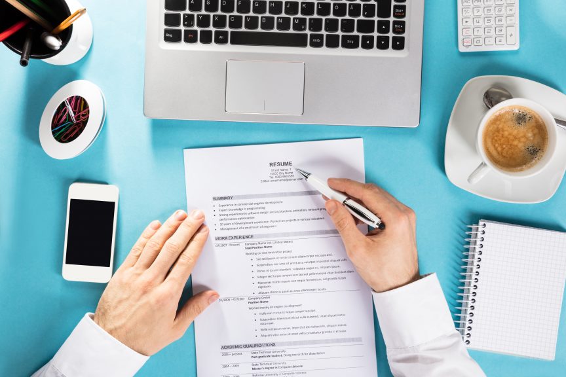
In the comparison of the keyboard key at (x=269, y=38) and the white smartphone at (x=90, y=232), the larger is the white smartphone.
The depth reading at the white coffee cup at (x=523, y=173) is 594 mm.
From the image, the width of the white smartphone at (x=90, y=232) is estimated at 58 mm.
